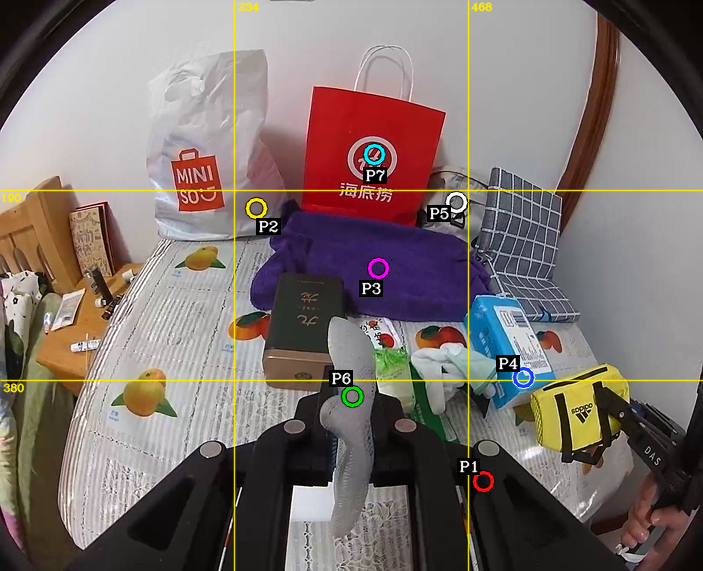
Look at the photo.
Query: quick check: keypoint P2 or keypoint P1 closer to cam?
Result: keypoint P1
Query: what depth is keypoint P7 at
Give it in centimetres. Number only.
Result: 40.6
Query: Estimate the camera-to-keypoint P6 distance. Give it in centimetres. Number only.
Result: 9.1
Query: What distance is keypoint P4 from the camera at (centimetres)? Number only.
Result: 26.7
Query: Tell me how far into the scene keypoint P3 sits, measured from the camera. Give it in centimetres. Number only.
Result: 44.6
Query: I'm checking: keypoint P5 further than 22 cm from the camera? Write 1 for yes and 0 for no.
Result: 1
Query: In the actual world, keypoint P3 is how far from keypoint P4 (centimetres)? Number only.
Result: 28.3
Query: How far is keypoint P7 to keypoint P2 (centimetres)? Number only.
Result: 21.8
